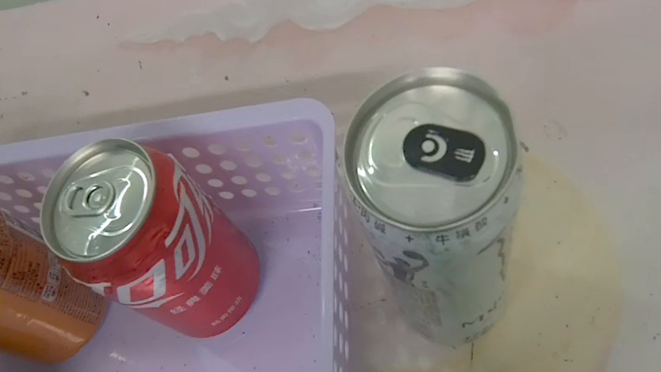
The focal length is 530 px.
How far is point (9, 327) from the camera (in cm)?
27.7
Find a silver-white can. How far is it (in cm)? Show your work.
Position in the image: (433, 153)
Edge pixels: (365, 230), (521, 184)
Span in the image = sqrt((521 - 365)^2 + (230 - 184)^2) = 163 px
Actual span ≈ 4.8 cm
Distance from the camera = focal length * actual span / span in the image = 530 * 4.8 / 163 = 15.6 cm
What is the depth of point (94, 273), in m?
0.221
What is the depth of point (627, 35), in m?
0.328
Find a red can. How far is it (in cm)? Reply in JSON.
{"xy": [137, 232], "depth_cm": 21.8}
